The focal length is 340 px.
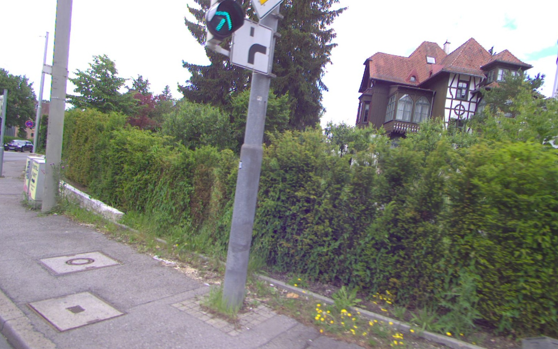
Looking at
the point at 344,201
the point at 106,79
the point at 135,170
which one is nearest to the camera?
the point at 344,201

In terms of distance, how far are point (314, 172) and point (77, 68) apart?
21772 millimetres

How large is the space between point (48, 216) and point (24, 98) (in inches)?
2359

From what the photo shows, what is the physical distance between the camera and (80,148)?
10684 mm

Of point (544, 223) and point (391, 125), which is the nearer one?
point (544, 223)

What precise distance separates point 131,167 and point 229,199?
3166 mm

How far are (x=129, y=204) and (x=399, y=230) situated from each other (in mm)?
6134

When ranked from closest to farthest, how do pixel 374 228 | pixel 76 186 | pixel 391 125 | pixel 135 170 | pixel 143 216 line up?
pixel 374 228, pixel 143 216, pixel 135 170, pixel 76 186, pixel 391 125

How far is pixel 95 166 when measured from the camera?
959 centimetres

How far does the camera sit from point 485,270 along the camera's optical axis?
3.38 meters

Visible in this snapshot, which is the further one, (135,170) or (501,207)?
(135,170)

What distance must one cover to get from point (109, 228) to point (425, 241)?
573 cm

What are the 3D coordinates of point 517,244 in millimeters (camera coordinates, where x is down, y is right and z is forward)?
(669, 2378, 3256)

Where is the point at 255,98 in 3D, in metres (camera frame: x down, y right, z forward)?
(-0.70, -0.22, 3.36)

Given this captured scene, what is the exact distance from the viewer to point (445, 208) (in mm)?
3736

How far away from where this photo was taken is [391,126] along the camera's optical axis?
31.4 meters

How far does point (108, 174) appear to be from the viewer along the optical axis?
8651 millimetres

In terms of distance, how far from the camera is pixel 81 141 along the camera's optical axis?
10826 millimetres

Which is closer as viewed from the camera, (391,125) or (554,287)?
(554,287)

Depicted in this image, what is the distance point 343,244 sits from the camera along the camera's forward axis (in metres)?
4.28

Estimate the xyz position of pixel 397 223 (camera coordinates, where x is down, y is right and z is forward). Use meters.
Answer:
(0.55, 1.38, 3.91)

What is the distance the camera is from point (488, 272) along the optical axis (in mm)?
3373

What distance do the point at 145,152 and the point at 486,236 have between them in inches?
268
